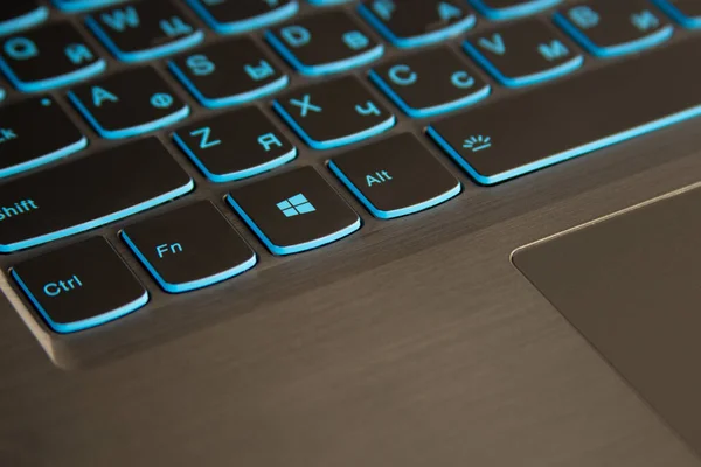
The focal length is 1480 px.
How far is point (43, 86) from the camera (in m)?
0.217
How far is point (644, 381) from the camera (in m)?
0.191
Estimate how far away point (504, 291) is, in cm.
19.9
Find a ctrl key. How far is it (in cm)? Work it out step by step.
Location: (80, 285)
Endpoints: (14, 279), (147, 292)
Size in the image = √((147 − 14)² + (292 − 279)²) = 134 px
Actual size ≈ 1.7 cm
Depth = focal length × actual size / size in the image = 1480 × 1.7 / 134 = 18.8 cm
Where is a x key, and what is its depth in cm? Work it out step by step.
Location: (334, 113)
Endpoints: (275, 109), (394, 117)
Size in the image = √((394 − 275)² + (117 − 109)²) = 119 px
Actual size ≈ 1.8 cm
Depth = focal length × actual size / size in the image = 1480 × 1.8 / 119 = 22.4 cm
